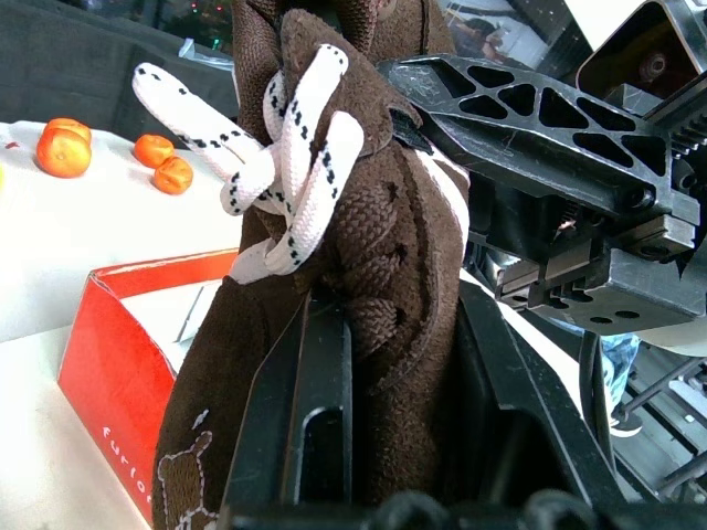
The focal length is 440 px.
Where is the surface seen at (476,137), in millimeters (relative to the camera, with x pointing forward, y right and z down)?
(90, 25, -27)

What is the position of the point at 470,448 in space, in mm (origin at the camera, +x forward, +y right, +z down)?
(62, 16, 26)

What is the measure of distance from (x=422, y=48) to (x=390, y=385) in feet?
0.273

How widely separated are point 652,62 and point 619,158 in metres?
0.059

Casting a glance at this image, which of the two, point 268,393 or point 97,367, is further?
point 97,367

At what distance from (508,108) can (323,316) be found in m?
0.059

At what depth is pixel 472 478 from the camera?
0.062 m

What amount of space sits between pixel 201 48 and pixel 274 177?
0.647m

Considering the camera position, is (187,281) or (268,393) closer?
(268,393)

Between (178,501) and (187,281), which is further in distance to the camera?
(187,281)

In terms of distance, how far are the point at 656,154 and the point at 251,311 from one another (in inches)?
3.85

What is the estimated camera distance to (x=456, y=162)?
3.59 inches

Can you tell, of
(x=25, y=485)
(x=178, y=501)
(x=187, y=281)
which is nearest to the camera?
(x=178, y=501)

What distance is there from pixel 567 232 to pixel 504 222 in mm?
18

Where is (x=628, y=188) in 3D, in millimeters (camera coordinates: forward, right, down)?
(94, 59, -17)

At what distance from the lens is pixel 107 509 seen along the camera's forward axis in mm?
213

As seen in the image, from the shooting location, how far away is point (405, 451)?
0.066 metres

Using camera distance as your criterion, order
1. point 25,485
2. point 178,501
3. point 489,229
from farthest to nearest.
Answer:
point 25,485, point 489,229, point 178,501

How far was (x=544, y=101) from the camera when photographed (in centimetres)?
9.8

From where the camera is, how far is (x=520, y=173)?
9.1 centimetres

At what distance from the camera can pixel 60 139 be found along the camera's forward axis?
413mm

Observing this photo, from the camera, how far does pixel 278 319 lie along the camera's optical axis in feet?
0.286

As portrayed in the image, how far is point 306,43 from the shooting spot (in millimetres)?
81
